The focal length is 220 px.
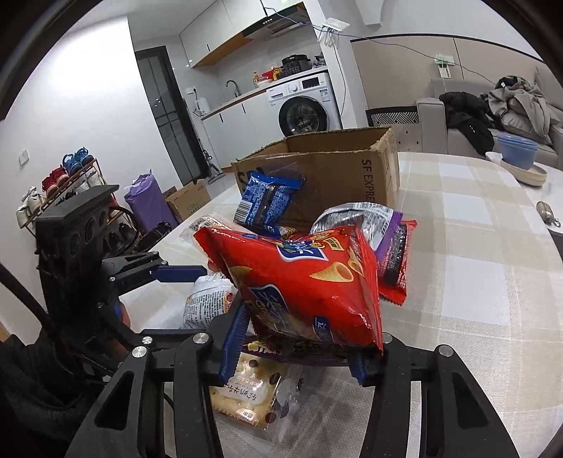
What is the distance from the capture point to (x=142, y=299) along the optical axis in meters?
0.290

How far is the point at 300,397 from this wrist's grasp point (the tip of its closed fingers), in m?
0.082

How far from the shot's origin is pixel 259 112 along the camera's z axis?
2.231 m

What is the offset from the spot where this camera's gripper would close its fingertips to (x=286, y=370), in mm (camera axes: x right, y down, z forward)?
(-5, 61, 18)

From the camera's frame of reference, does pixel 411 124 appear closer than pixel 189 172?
Yes

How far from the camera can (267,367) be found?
0.149 m

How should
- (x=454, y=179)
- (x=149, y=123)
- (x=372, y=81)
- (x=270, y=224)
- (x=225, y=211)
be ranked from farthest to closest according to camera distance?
(x=372, y=81)
(x=149, y=123)
(x=225, y=211)
(x=454, y=179)
(x=270, y=224)

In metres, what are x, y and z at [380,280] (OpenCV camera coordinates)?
(0.084, 0.034, 0.190)

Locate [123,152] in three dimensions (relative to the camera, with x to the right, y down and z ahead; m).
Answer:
(-1.534, -0.841, 1.394)

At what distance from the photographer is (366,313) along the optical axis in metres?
0.075

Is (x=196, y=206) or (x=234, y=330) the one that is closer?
(x=234, y=330)

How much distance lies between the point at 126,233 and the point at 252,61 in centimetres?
277.2

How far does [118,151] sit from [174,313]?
79.38 inches

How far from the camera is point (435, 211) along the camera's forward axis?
270 mm

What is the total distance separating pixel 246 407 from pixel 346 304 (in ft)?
0.394

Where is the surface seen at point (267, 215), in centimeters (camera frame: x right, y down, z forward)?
(-2.7, -3.2, 24.2)

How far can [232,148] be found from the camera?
9.255 ft

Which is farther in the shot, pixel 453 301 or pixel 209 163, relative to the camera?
pixel 209 163

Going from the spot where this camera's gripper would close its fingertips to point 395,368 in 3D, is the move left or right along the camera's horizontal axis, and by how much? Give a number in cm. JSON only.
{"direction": "right", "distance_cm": 3.6}

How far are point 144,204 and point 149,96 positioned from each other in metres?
1.981

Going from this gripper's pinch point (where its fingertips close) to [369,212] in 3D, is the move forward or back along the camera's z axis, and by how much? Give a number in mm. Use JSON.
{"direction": "forward", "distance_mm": 49}

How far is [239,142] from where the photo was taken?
2.697 m

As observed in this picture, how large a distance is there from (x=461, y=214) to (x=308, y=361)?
11.97 inches

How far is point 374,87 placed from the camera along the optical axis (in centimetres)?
202.6

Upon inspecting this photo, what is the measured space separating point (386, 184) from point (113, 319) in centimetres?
26.2

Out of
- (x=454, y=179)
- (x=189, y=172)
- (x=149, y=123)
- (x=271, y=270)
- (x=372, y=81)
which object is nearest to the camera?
(x=271, y=270)

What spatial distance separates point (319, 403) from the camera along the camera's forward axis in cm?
12.9
